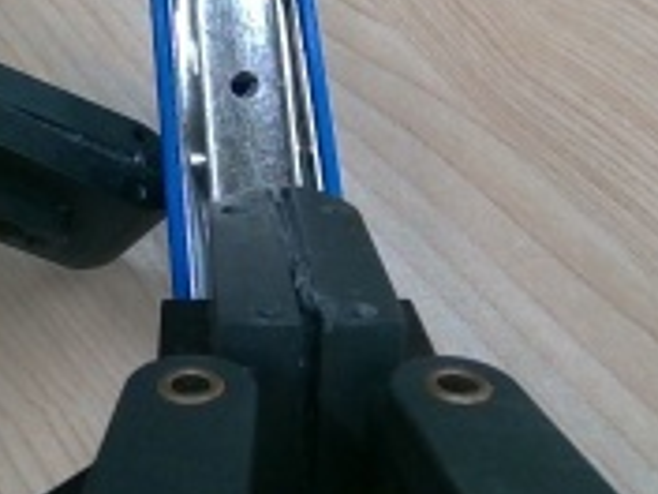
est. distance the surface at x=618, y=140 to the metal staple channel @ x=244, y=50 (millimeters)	102
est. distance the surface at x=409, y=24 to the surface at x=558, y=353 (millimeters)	80
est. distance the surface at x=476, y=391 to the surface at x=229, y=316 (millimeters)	24
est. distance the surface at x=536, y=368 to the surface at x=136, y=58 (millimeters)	105
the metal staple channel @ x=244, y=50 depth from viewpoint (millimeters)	104
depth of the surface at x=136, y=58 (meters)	0.176
